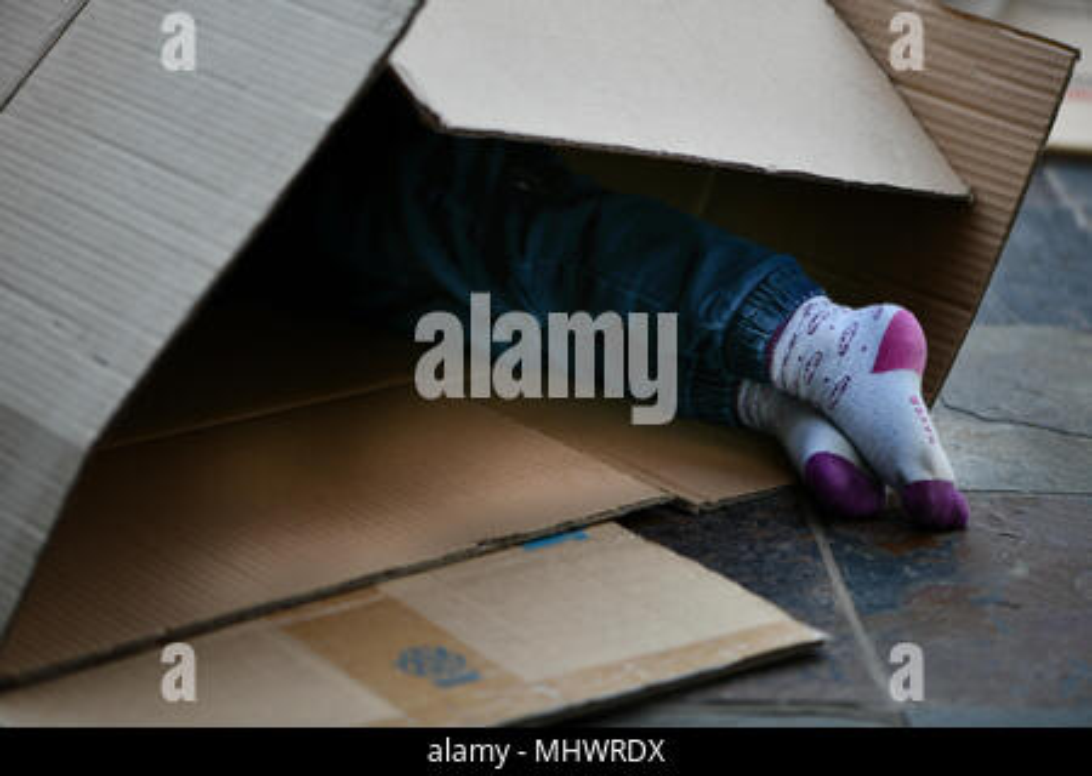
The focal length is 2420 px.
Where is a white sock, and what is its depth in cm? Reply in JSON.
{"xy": [872, 396], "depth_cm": 163.7}
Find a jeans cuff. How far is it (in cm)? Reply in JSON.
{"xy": [765, 318], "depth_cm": 166.4}
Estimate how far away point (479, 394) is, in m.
1.769
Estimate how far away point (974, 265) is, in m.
1.744
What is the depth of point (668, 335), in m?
1.702
